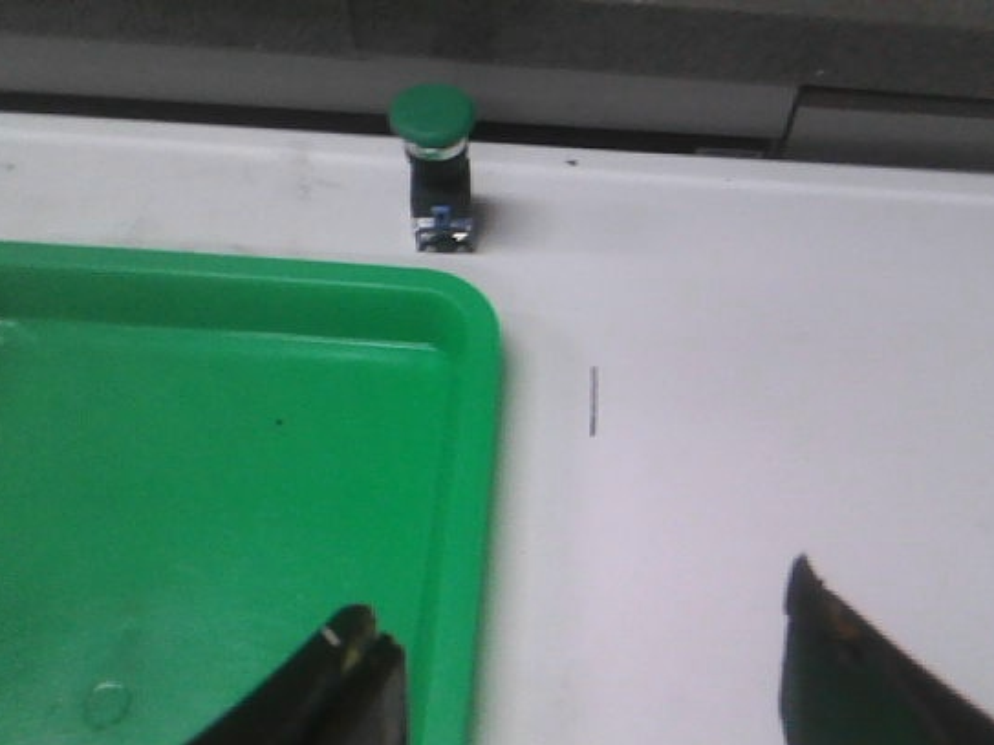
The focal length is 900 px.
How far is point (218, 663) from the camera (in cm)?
33.8
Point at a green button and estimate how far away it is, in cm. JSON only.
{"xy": [434, 114], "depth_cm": 39.9}
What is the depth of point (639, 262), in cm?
45.8
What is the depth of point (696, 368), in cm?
42.4
